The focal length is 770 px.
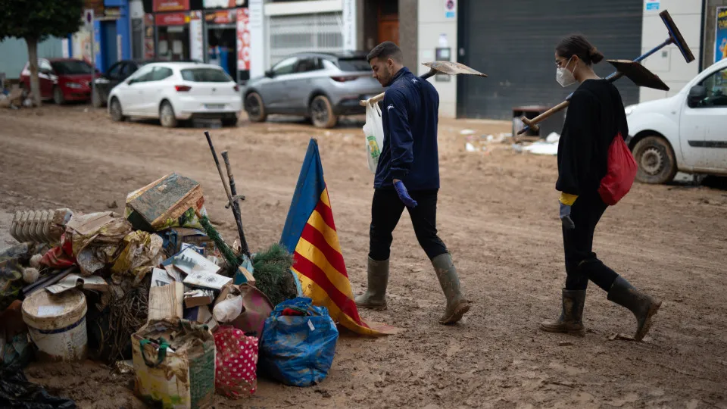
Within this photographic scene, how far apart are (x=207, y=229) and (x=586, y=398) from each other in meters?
2.65

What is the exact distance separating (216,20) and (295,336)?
2637 centimetres

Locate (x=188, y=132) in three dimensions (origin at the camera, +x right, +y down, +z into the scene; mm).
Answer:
(-4126, -1709, 18094)

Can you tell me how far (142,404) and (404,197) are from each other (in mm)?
2128

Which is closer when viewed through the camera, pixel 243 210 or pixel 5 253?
pixel 5 253

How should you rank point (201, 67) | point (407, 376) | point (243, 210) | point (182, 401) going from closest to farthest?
point (182, 401), point (407, 376), point (243, 210), point (201, 67)

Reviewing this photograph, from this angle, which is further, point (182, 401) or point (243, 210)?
point (243, 210)

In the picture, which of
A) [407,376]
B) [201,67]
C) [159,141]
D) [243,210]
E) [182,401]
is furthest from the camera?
[201,67]

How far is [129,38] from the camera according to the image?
113 ft

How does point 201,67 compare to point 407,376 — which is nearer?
point 407,376

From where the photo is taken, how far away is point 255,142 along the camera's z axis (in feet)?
53.4

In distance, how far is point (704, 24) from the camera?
54.0ft

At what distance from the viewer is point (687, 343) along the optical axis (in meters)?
5.17

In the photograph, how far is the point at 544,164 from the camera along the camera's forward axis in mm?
13609

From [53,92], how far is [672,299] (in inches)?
981

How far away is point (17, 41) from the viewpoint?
3950 cm

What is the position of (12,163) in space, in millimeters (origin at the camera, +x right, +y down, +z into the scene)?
(-5768, -678, 12578)

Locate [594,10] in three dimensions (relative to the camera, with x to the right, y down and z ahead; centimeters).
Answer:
(568, -478, 1884)

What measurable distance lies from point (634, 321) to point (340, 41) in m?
20.4

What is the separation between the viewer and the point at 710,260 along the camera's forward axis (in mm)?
7391

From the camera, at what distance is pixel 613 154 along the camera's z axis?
500cm

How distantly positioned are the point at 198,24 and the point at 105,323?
2715 cm

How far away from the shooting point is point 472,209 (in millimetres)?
10094
